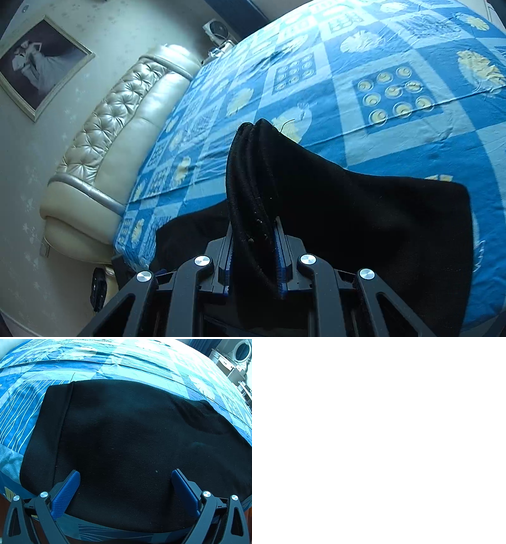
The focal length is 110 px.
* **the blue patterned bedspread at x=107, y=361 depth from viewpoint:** 0.242 meters.
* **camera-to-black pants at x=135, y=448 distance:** 0.120 meters.
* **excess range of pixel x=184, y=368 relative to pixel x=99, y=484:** 0.236 meters.
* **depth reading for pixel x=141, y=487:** 0.107 meters.
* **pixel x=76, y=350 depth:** 0.263 meters.
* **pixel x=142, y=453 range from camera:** 0.120 meters.
